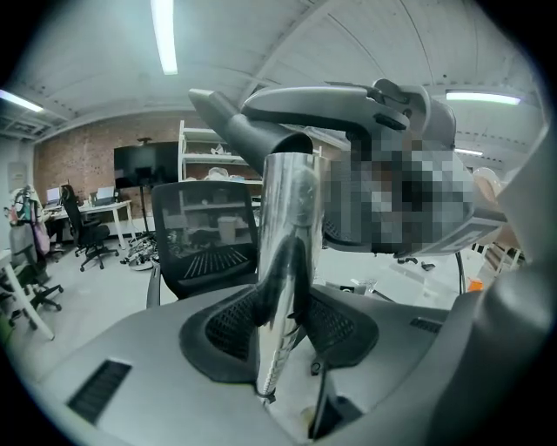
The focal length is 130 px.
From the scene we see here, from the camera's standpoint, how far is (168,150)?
5.759 feet

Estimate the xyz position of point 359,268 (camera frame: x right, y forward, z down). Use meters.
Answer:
(1.177, 1.683, 0.693)

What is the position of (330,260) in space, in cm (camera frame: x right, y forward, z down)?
(78.4, 185.7, 59.7)

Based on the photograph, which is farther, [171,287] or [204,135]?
[204,135]

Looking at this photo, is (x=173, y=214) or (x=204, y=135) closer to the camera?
(x=173, y=214)

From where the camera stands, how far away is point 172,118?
188.0 cm

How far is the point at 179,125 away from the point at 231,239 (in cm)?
306.8

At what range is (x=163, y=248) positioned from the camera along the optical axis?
44.7 cm

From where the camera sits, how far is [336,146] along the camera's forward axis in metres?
4.321

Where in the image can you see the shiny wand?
[286, 261]

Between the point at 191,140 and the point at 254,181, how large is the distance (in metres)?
1.601

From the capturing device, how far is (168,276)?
0.440m

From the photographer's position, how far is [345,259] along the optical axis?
6.312 feet

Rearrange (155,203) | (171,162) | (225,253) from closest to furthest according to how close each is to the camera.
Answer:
(155,203) → (225,253) → (171,162)

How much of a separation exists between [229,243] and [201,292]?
302 mm

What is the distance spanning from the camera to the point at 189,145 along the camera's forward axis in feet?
7.287

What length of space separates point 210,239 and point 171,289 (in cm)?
30.1

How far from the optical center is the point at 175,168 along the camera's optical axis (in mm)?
1921
